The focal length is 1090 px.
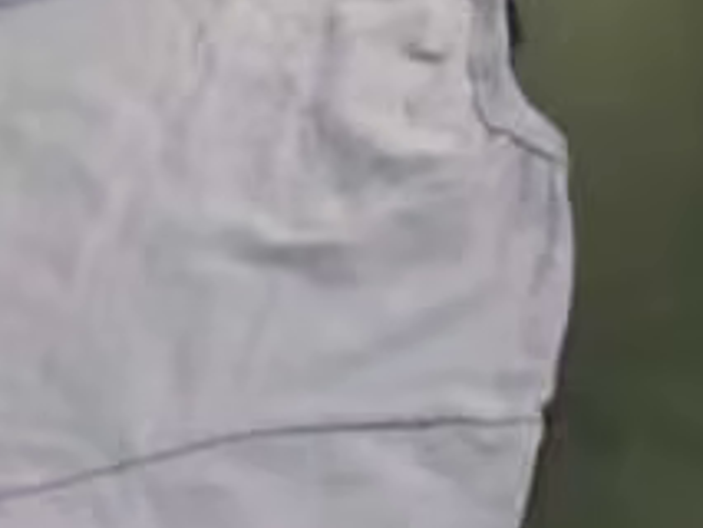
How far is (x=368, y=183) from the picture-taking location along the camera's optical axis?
0.41 meters

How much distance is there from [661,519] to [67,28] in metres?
0.41

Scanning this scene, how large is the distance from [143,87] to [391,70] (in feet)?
0.37

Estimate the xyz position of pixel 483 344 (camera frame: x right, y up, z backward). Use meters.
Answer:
(0.041, -0.026, -0.339)

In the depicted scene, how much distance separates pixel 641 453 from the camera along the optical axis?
0.987 feet

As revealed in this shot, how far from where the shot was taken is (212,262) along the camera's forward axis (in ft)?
1.29

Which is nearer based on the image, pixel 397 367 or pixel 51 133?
pixel 397 367

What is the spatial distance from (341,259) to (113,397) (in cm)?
9.2

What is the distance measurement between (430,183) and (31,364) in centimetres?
15.6

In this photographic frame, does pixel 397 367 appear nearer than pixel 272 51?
Yes

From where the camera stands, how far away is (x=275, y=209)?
0.41 metres

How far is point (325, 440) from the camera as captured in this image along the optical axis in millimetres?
319

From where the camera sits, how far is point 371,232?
15.32 inches

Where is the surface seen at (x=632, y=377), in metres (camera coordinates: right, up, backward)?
(0.084, -0.034, -0.324)

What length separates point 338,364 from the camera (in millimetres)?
342

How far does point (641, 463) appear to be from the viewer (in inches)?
11.76

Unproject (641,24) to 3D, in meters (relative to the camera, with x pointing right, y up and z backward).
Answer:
(0.127, 0.103, -0.487)

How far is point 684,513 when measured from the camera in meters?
0.28

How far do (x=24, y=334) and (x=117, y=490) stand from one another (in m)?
0.09

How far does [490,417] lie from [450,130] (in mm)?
147
